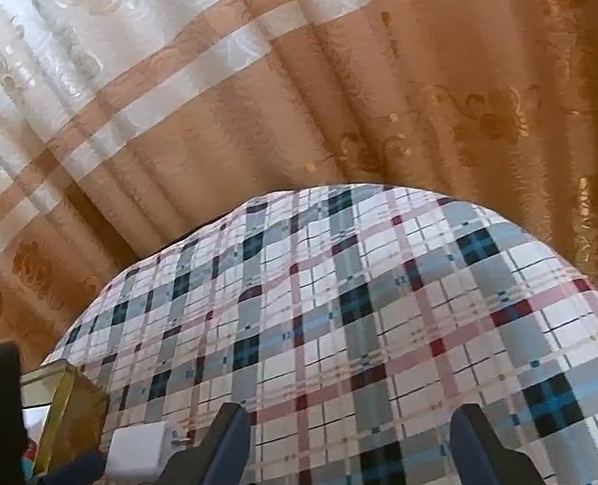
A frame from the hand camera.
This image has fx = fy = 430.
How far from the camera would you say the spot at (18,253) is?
0.519 meters.
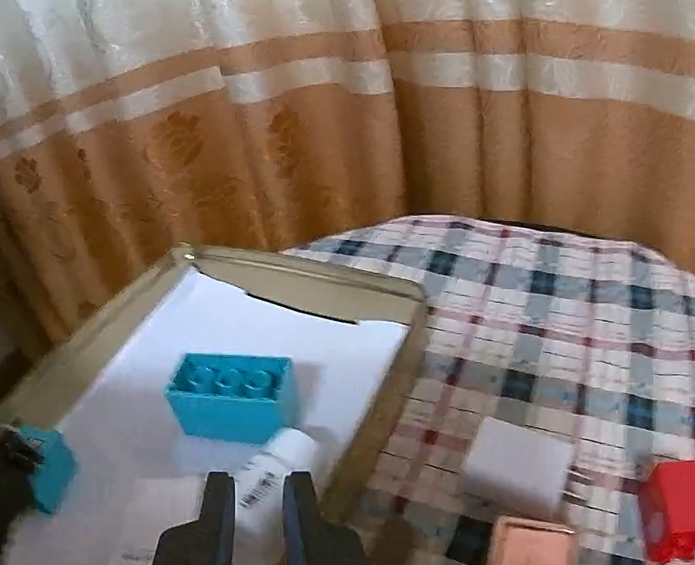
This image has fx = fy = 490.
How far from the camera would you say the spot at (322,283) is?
0.328 meters.
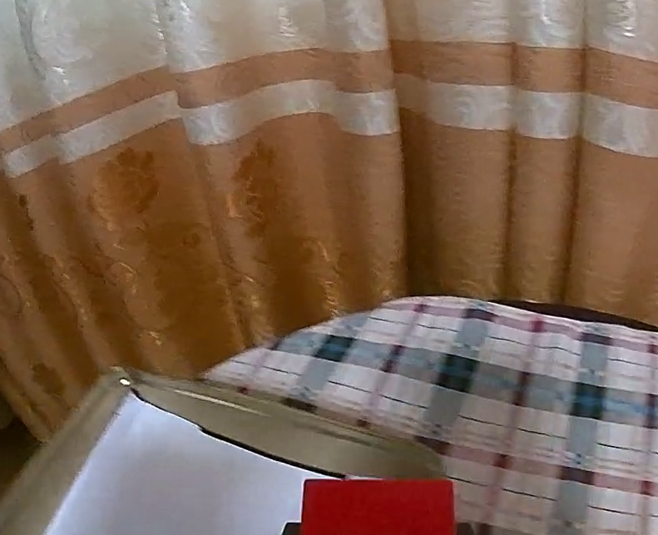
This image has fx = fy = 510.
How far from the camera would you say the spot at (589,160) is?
0.313 meters.
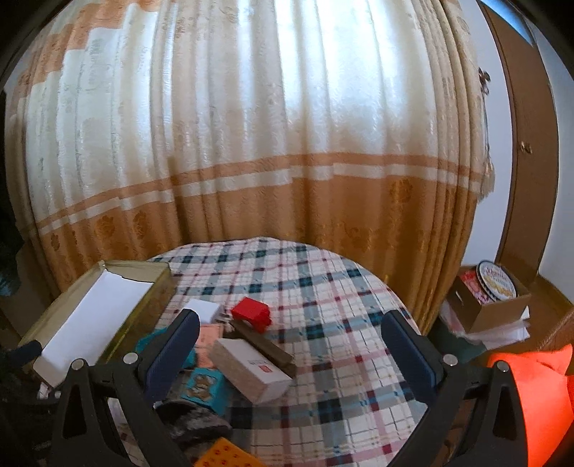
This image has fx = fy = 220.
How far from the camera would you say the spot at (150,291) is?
0.268 meters.
